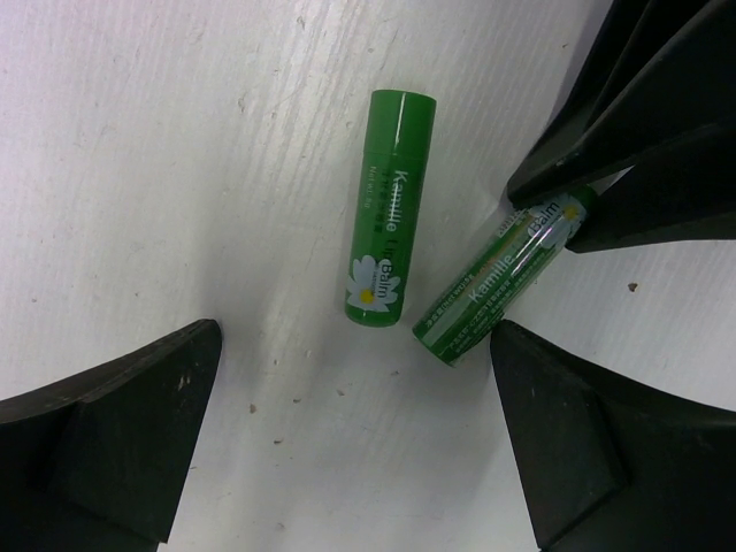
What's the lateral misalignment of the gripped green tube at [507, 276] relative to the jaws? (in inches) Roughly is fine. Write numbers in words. right by two inches
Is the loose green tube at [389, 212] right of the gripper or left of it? right
